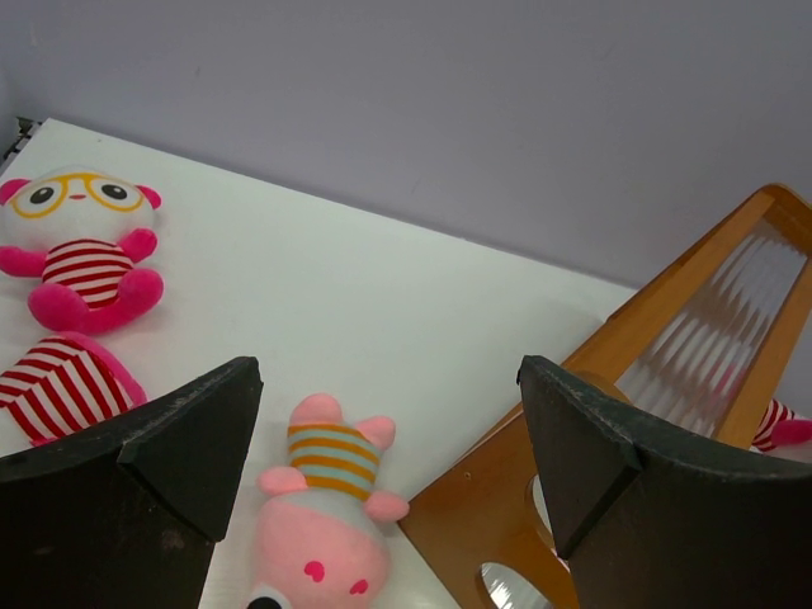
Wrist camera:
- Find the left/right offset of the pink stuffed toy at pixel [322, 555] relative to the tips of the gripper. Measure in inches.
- Left by 2.3 inches
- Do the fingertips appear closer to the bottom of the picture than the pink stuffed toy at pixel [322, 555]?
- No
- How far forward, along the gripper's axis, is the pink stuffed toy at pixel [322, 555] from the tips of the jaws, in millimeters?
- Around 9 millimeters
